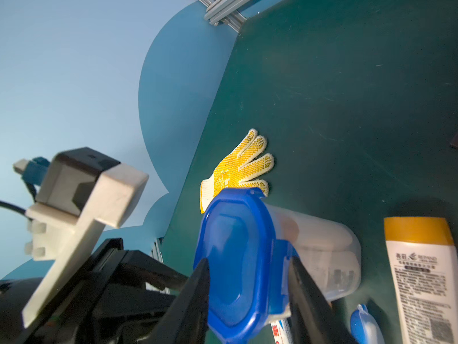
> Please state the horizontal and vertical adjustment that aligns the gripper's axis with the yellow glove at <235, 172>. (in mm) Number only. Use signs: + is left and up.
[20, -107]
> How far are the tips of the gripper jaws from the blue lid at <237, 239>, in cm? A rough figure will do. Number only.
3
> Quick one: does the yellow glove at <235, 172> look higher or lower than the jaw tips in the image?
higher
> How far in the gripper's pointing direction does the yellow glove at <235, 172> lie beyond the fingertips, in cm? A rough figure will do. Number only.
28
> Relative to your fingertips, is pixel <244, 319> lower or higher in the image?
lower
